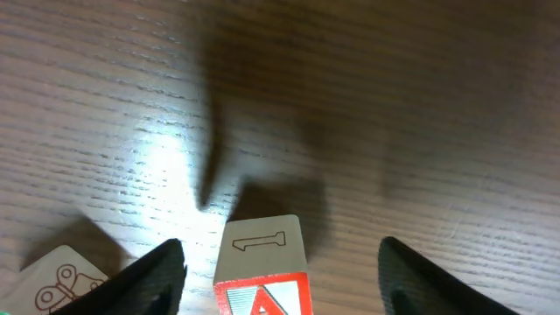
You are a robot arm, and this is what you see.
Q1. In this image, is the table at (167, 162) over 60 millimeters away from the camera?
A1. Yes

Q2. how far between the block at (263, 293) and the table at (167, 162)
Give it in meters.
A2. 0.055 meters

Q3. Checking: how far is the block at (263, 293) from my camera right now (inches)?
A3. 3.5 inches

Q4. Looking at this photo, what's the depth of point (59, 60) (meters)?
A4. 0.086 meters

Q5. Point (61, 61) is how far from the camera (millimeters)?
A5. 86 millimeters

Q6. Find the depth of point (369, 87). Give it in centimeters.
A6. 9.4 centimeters

